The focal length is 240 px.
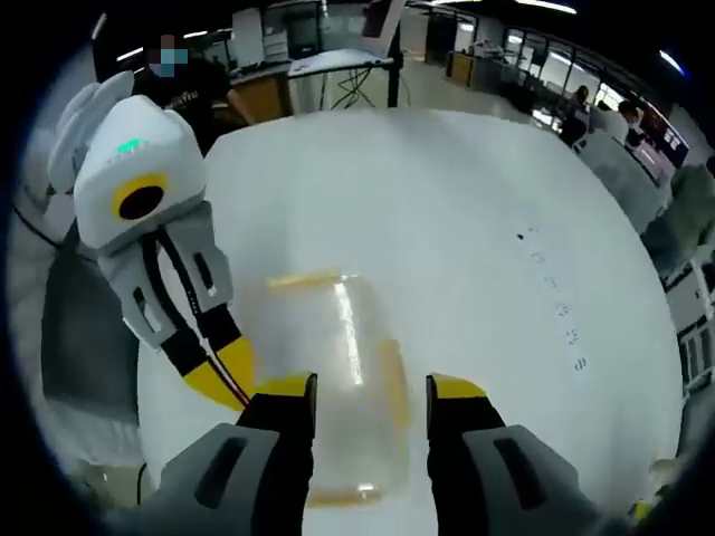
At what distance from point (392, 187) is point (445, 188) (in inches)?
3.44

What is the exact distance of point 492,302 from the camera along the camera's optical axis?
251 millimetres

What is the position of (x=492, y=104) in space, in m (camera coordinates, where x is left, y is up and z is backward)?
(-2.100, 2.821, -2.825)

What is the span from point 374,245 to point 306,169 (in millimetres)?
207

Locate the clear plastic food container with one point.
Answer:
(341, 369)

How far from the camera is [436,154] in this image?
0.41 m

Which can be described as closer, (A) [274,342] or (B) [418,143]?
(A) [274,342]

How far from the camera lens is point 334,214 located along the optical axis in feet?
1.04

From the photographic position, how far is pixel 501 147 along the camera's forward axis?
1.509 feet

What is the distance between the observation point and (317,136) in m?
0.45

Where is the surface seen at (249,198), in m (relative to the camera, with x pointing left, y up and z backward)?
(0.194, 0.122, -0.344)

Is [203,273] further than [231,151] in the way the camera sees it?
No

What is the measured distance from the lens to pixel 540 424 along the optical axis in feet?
0.56

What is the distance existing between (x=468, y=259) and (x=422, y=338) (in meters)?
0.12

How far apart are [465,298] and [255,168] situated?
427mm

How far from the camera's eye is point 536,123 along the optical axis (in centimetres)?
266.6

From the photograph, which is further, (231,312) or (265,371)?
(231,312)

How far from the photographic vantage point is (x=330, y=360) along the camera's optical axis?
0.724 feet

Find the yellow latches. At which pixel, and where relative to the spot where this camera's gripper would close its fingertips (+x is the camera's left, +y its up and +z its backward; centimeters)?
(391, 380), offset (-1.2, -4.9, -8.3)
